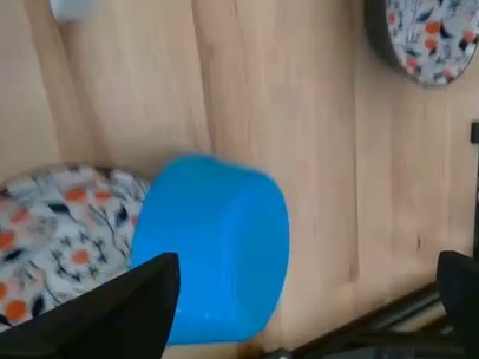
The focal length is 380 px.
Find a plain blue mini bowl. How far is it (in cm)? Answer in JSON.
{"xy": [212, 217], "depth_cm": 18.3}
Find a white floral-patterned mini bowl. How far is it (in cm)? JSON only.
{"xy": [37, 247], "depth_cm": 21.3}
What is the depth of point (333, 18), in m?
0.30
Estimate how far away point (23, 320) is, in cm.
20.5
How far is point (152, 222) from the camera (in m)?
0.18
